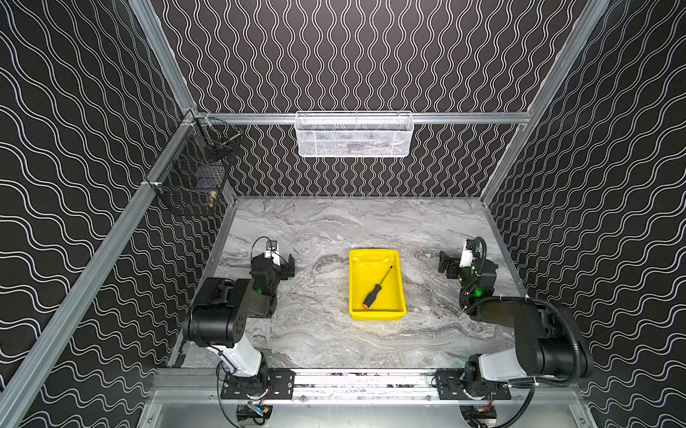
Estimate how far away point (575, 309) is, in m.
0.765
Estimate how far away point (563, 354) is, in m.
0.442
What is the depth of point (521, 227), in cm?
102.1
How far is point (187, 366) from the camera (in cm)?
79.9
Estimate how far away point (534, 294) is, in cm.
94.0
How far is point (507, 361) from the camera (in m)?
0.559
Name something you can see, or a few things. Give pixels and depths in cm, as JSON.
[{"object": "black orange screwdriver", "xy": [370, 299], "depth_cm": 89.7}, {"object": "yellow plastic bin", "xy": [376, 289], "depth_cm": 93.1}, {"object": "clear wire mesh basket", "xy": [335, 131], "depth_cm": 60.9}, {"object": "black wire basket", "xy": [192, 181], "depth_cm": 95.3}]
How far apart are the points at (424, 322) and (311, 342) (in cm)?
37.2
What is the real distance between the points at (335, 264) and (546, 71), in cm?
94.3
